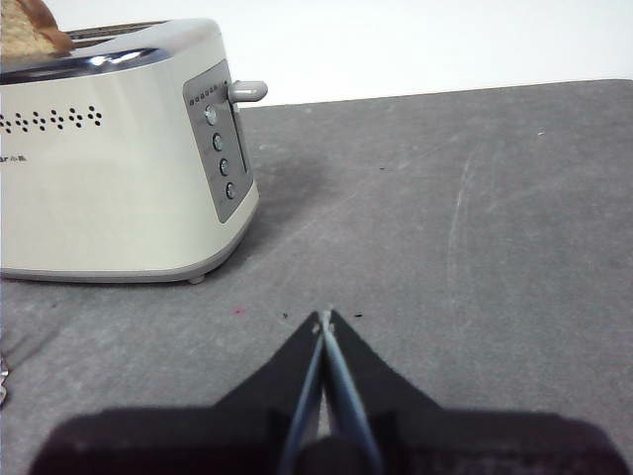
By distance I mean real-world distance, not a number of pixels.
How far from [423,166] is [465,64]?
0.961 feet

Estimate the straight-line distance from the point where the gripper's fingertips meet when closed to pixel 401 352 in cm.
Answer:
17.3

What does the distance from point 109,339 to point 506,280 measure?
11.59 inches

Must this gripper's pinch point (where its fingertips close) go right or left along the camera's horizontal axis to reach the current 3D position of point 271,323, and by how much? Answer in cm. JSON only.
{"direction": "left", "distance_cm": 3.9}

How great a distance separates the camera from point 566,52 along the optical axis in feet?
2.209

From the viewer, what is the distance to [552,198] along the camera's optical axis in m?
0.419

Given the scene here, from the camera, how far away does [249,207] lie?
411 mm

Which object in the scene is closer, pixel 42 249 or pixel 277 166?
pixel 42 249

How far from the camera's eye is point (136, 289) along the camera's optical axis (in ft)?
1.227

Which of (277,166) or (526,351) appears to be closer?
(526,351)

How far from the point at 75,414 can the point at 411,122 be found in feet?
1.741

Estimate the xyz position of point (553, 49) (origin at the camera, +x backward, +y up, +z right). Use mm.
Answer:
(-674, 280, 345)

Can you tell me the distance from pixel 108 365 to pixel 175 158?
149 millimetres

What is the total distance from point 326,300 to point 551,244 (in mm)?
186

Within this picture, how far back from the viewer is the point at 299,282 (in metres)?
0.357

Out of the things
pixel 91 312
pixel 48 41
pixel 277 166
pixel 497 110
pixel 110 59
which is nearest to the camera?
pixel 110 59

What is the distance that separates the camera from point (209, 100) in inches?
13.19

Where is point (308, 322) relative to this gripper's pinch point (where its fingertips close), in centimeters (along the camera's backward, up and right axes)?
(0.5, 0.7, -0.5)

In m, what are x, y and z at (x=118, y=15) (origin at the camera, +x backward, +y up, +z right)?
(-0.746, 0.368, -0.343)

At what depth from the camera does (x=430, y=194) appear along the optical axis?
454 mm

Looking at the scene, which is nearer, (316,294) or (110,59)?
(110,59)

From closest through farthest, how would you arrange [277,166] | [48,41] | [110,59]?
[110,59], [48,41], [277,166]

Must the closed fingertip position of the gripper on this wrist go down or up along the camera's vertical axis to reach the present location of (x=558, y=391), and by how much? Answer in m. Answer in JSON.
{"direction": "down", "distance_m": 0.056}

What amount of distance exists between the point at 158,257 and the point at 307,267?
0.117m

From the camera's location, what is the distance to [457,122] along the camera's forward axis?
2.017 feet

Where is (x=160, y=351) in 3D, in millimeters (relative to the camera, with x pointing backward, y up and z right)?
(-310, -80, -113)

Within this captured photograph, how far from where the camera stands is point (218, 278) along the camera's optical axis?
0.375m
